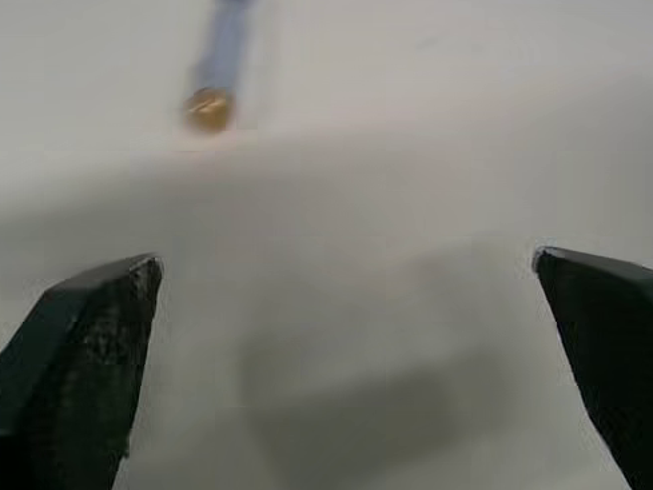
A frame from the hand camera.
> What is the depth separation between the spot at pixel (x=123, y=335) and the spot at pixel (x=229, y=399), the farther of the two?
2.4 cm
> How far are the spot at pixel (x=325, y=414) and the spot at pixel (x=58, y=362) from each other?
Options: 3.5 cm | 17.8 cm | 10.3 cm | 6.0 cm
6.0 cm
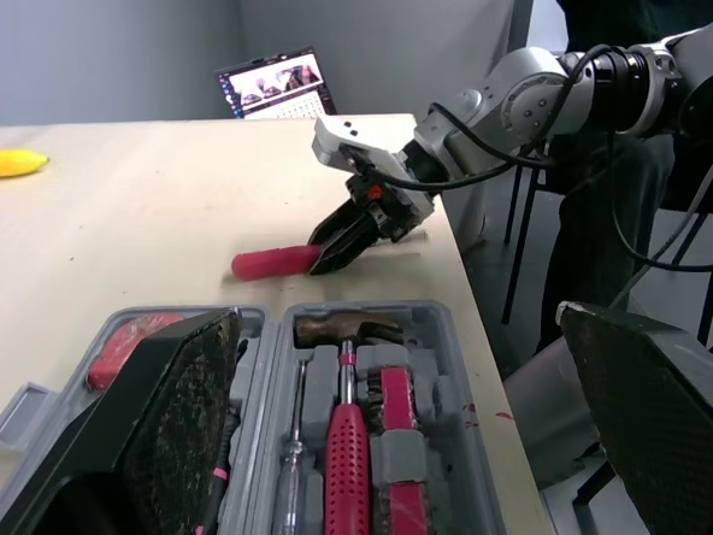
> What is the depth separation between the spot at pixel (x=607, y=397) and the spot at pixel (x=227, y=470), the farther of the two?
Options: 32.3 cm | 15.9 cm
15.9 cm
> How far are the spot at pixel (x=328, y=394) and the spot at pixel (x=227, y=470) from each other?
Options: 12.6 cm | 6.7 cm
6.7 cm
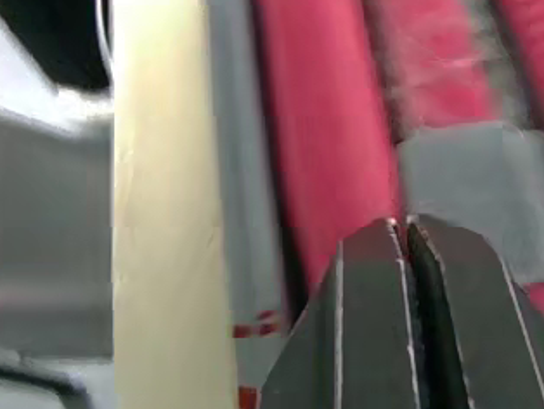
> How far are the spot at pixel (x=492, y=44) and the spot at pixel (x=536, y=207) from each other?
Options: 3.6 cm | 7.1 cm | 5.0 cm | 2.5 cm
3.6 cm
